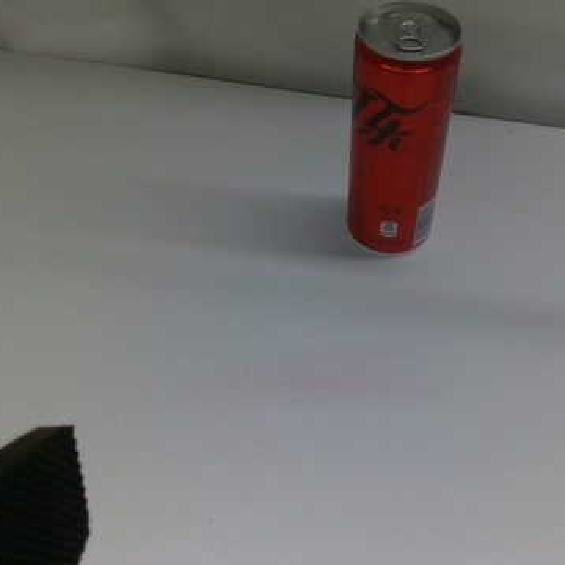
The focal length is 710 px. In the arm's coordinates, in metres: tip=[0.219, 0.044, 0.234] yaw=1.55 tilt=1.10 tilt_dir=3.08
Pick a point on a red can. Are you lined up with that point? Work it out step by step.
Red can: at (407, 44)
Where the gripper would land if lowered vertically: below the image
Offset right in the image ≈ 0.028 m
Offset up in the image ≈ 0.277 m
Image right, in the arm's axes = (cos(yaw), sin(yaw)) = (cos(1.55), sin(1.55)) = (0.021, 1.000)
Image up, in the arm's axes = (-sin(yaw), cos(yaw)) = (-1.000, 0.021)
Move = offset right × image right + offset up × image up = 0.028 × (0.021, 1.000) + 0.277 × (-1.000, 0.021) = (-0.276, 0.034) m
New position = tip + move = (0.219, 0.044) + (-0.276, 0.034) = (-0.057, 0.078) m
Distance to move = √((-0.276)² + 0.034²) = 0.278 m
Lined up (within 0.02 m)? 0.278 ≥ 0.02, so no
